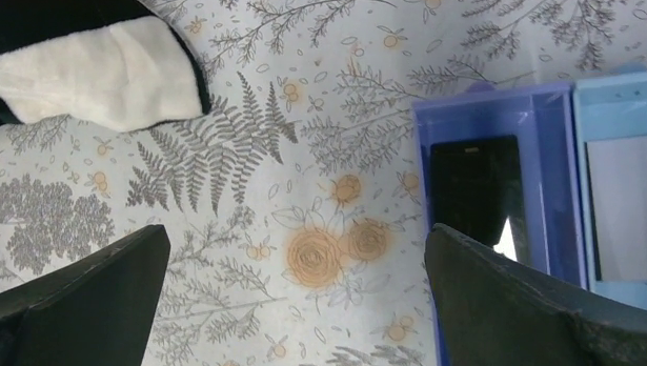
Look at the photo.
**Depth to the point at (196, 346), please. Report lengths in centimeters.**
The distance between the lens and the point at (196, 346) is 36.0cm.

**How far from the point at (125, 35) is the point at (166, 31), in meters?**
A string stretched from the point at (166, 31) to the point at (125, 35) would measure 0.032m.

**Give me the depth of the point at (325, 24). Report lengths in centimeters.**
The range from the camera to the point at (325, 24) is 32.5cm.

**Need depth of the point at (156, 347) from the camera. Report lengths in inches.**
From the viewpoint of this photo, the point at (156, 347) is 14.5in away.

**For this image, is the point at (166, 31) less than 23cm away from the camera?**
No

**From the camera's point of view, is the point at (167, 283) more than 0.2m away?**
Yes

